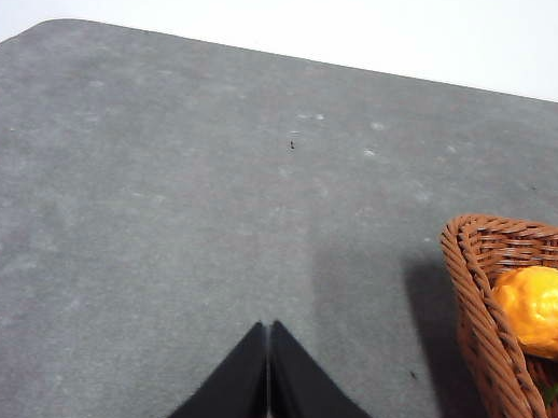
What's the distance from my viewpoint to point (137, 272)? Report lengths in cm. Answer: 30.1
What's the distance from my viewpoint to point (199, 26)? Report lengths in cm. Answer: 70.2
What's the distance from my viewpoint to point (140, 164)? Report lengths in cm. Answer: 40.5
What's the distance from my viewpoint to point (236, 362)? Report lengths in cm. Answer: 10.2
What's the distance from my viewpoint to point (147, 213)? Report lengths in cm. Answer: 35.1
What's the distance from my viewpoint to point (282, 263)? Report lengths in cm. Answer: 33.1
